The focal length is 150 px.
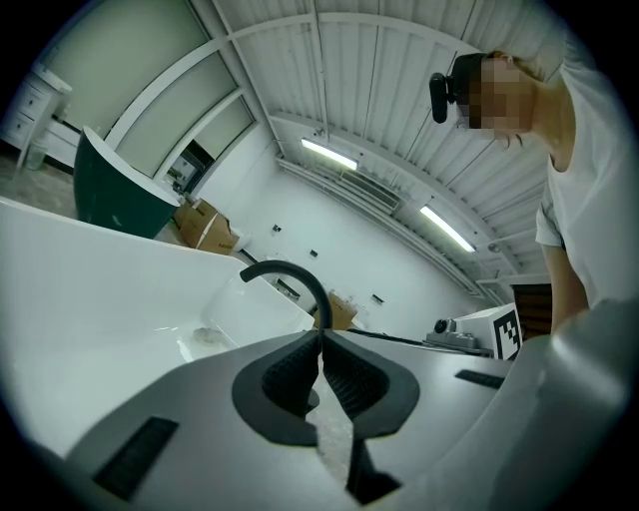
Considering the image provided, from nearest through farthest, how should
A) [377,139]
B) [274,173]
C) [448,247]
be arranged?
[377,139] < [448,247] < [274,173]

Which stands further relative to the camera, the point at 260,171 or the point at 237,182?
the point at 260,171

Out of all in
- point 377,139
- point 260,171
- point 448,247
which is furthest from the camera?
point 260,171

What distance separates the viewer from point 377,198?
9.325 ft

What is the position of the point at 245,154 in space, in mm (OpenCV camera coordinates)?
(-1598, -2213, 2743)

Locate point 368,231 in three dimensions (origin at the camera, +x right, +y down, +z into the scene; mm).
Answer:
(1206, -575, 3461)

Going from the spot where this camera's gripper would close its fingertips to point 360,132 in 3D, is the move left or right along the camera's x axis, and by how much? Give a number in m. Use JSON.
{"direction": "right", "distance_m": 0.663}

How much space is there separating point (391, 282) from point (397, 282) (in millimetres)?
147

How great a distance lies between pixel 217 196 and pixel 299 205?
194.5 centimetres

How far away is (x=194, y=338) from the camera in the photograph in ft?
2.152

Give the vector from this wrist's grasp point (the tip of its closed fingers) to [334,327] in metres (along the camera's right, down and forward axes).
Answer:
(0.277, 1.193, 2.307)

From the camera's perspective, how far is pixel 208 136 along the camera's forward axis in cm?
197.4

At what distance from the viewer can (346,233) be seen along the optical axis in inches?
138.22

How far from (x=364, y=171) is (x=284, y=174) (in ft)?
7.682

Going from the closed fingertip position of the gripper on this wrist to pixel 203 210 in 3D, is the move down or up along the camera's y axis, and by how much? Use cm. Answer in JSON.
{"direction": "up", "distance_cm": 72.9}

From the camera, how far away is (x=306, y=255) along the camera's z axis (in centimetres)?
355.1

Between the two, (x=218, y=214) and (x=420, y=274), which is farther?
(x=420, y=274)

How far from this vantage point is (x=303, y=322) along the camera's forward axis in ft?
2.783

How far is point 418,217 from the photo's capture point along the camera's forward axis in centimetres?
283.3

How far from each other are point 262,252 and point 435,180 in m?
3.850

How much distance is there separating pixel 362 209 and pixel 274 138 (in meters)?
2.812

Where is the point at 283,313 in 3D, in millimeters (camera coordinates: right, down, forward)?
(-238, 398, 966)

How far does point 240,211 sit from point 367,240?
332.9 centimetres

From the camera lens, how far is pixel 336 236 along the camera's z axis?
352.8 cm

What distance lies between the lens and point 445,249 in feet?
9.711

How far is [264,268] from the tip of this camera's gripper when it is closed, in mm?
184

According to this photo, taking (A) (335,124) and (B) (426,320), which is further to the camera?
(B) (426,320)
